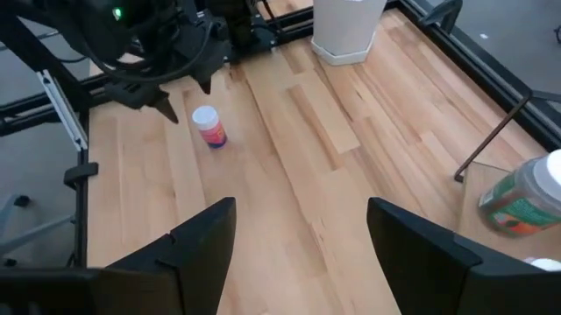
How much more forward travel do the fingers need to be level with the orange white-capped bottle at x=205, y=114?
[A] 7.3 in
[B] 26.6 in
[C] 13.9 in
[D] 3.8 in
C
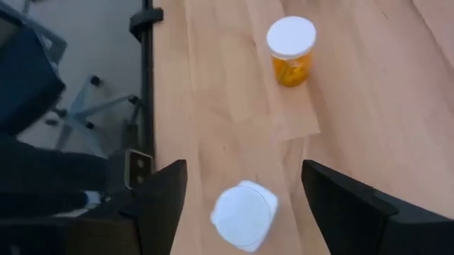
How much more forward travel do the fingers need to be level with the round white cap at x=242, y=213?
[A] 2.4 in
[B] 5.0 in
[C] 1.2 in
C
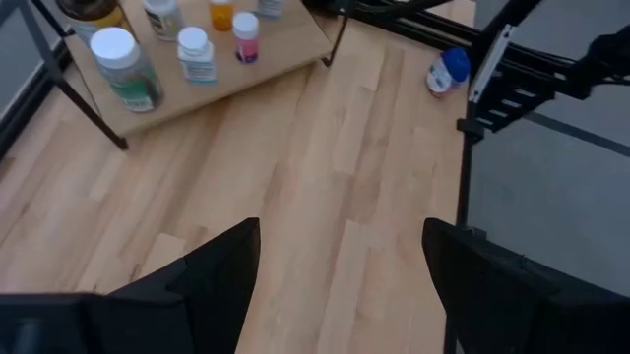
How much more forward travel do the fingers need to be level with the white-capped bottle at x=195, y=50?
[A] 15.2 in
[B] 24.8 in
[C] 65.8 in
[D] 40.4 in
A
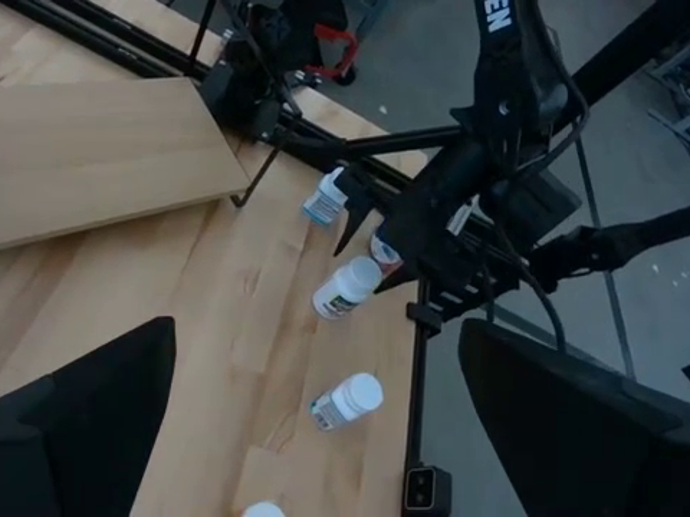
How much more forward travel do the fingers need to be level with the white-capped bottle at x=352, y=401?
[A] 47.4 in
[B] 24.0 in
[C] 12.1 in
C
